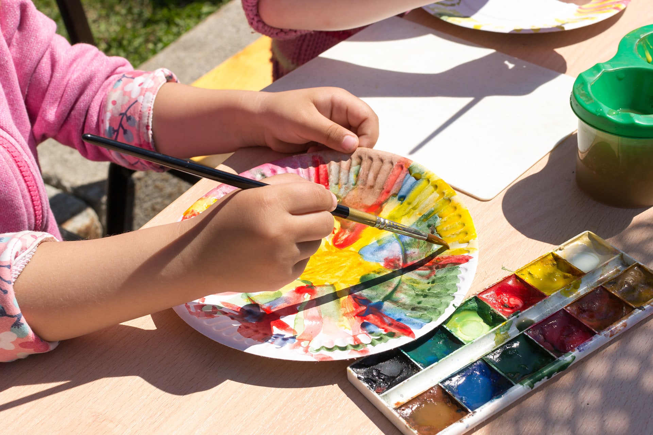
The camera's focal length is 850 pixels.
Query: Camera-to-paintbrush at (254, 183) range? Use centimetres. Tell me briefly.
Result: It's roughly 39.9 centimetres from the lens.
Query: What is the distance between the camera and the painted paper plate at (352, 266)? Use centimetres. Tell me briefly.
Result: Looks like 43.3 centimetres.
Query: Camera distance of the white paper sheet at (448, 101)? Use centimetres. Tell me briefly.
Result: Maybe 51.5 centimetres.
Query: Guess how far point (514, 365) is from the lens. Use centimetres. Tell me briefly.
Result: Its depth is about 37.5 centimetres.
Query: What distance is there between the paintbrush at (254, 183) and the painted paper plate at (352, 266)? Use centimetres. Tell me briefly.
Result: About 7.1 centimetres apart.
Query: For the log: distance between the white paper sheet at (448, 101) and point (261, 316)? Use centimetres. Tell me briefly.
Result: Best guess: 19.0 centimetres.
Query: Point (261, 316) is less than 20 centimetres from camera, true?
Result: No
